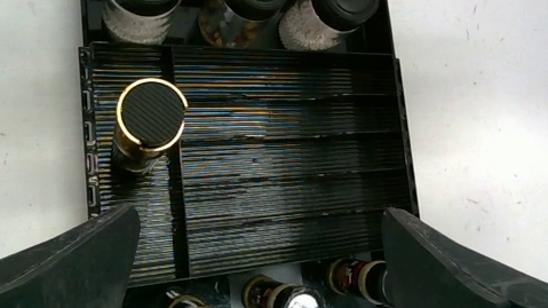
**Looking at the image, how far left or right of the fingertips is the gold-rimmed bottle?
A) right by 7.1 centimeters B) left by 7.1 centimeters**
B)

**What forward advance puts the fingertips level with the gold-rimmed bottle?
A) 11.5 centimeters B) 6.0 centimeters C) 22.0 centimeters D) 42.0 centimeters**
A)

**lateral delta fingertips to the black tray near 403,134
A) left by 14.5 centimeters B) right by 14.5 centimeters**
B)

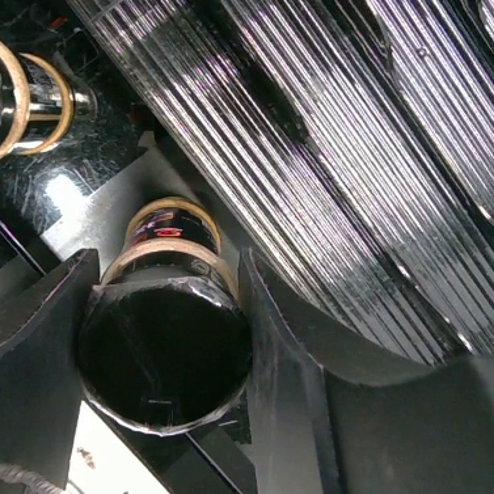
**Looking at the image, how far left or right of the fingertips is the black tray near 400,57?
A) left by 9.3 centimeters B) right by 9.3 centimeters**
B)

**What forward advance puts the fingertips level with the black tray near 400,57?
A) 5.1 centimeters B) 10.1 centimeters C) 20.1 centimeters D) 39.9 centimeters**
B)

